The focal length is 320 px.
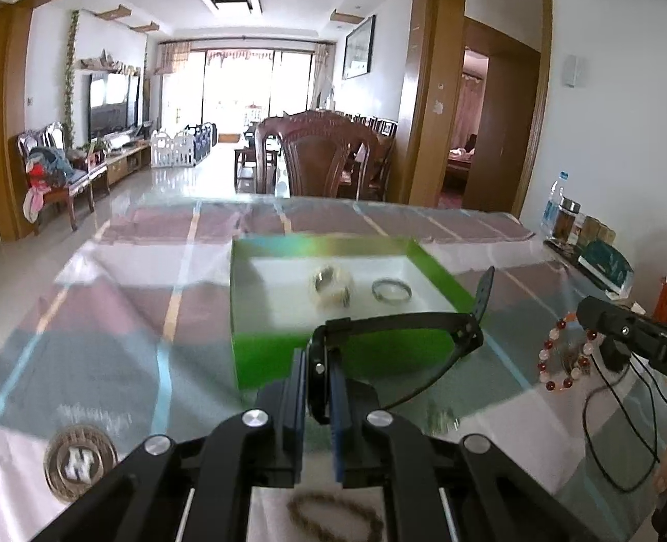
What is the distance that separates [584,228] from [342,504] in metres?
1.07

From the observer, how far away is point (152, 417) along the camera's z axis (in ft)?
0.77

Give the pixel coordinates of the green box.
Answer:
[340, 357]

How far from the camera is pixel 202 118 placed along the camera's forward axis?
16.379 ft

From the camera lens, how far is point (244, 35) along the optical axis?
171.55 inches

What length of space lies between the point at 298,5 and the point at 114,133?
3168 mm

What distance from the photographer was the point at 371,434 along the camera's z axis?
0.231ft

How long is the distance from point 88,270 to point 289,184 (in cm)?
80.2

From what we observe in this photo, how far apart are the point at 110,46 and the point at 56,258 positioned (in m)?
3.36

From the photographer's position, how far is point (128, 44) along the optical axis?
314.3 cm

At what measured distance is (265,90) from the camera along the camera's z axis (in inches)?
198.40

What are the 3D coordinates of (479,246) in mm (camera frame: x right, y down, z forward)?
(344, -60, 690)

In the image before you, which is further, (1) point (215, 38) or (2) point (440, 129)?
(1) point (215, 38)

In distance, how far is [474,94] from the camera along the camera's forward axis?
4.37 m

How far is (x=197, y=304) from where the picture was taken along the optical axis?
38.8 centimetres

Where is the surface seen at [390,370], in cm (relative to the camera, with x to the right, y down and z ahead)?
(6.1, 10.6, 32.3)

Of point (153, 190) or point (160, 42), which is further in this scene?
point (160, 42)
